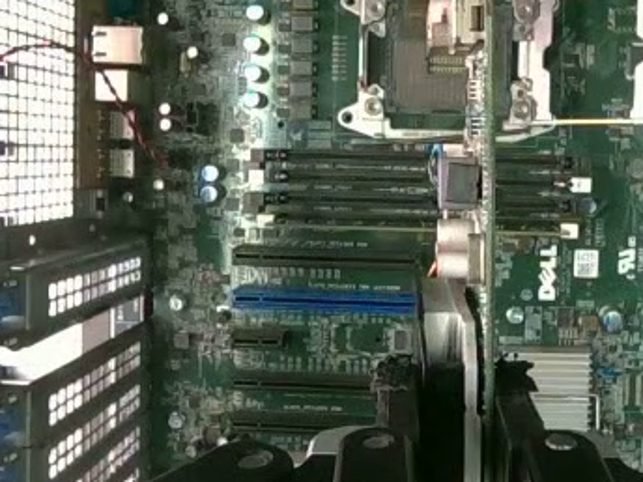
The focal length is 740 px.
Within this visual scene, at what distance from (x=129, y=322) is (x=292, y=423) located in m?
0.092

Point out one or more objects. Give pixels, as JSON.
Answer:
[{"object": "gpu", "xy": [453, 281]}, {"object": "CPU socket", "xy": [419, 56]}]

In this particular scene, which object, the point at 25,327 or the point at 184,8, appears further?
the point at 184,8

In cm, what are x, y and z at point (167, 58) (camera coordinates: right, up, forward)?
(-7.4, 8.9, 36.1)

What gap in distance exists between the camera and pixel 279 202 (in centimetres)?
35.5

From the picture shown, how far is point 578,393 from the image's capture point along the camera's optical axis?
0.341 meters

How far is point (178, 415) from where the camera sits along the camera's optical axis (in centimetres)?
38.2

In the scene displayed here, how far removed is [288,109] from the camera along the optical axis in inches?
13.94

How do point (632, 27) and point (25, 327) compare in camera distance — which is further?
point (632, 27)

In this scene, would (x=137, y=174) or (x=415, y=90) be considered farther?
(x=137, y=174)

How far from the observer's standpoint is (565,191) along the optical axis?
33.5cm

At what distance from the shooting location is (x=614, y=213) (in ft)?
1.096

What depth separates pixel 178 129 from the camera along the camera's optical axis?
36.1 cm

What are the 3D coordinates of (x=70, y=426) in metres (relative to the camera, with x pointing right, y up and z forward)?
(-0.096, -0.071, 0.304)

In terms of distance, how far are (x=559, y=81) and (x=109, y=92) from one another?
20.7 cm

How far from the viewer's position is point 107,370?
0.335 metres

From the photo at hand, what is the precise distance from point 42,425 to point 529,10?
264 mm

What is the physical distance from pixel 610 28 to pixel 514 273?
0.124 meters
